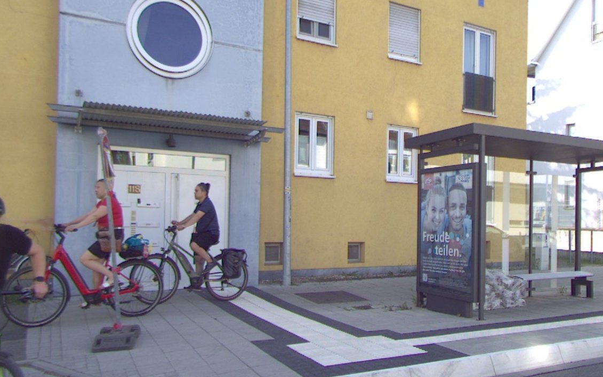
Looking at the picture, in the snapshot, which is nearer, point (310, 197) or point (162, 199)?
point (162, 199)

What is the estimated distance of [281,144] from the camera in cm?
1041

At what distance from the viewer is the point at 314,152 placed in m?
11.6

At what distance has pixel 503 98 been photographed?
46.3ft

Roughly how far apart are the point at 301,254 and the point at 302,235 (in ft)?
1.25

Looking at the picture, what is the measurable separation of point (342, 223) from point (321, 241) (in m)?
0.64

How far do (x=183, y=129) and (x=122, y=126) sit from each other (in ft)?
3.31

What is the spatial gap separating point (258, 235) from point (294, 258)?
3.14ft

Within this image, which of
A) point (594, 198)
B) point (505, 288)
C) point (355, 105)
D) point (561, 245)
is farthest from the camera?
point (594, 198)

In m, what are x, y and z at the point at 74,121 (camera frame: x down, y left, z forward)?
(-1.03, 3.67, 8.86)

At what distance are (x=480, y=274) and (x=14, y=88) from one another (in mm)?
8003

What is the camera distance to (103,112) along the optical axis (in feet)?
29.2

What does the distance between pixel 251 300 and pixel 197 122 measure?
3.26 metres

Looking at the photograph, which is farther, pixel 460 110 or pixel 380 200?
pixel 460 110

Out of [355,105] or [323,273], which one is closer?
[323,273]

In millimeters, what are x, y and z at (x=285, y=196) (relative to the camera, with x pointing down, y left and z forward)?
(156, 299, 10439)

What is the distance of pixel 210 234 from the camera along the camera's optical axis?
8219mm

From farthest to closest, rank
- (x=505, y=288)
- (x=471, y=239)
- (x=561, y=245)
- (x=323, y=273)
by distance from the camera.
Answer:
(x=561, y=245), (x=323, y=273), (x=505, y=288), (x=471, y=239)

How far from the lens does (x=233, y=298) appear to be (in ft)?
26.6

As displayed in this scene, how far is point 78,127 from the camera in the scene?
8.84 m

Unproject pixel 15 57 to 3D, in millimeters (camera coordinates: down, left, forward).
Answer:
(-2029, 4609, 8928)

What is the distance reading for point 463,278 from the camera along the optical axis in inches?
280

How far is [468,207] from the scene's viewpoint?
713cm
